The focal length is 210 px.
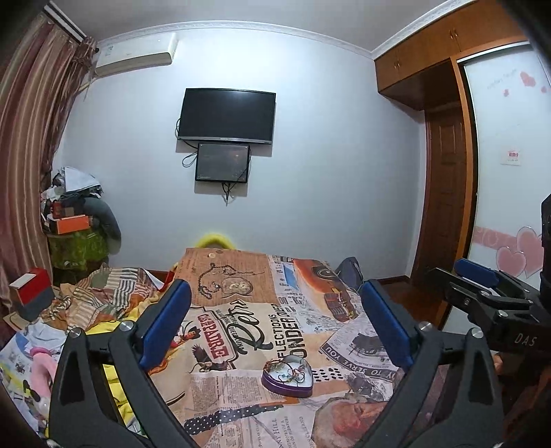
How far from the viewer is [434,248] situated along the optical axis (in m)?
1.736

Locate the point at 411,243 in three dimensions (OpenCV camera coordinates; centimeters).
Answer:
(155.5, 24.4, 208.7)

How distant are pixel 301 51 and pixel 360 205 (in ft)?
5.206

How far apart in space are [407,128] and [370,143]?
24.63 inches

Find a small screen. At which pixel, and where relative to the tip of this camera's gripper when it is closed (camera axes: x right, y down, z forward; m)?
[223,163], offset (-0.392, -0.469, 1.357)

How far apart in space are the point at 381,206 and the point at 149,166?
2.130 m

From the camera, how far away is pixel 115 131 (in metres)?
1.307

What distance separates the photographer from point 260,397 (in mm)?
285

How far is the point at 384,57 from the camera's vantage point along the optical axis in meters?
1.459

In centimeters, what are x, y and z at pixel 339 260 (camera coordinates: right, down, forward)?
(59.1, 36.4, 191.1)

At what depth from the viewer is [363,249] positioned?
1.949 m

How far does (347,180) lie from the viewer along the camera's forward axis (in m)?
1.790

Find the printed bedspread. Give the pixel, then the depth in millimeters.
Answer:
(241,293), 765 millimeters

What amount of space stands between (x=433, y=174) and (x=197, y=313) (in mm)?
2399

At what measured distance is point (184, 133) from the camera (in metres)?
1.390

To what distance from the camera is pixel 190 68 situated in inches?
53.16

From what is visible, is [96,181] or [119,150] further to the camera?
[119,150]

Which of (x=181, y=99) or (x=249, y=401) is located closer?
(x=249, y=401)

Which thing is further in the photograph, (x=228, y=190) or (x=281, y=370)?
(x=228, y=190)
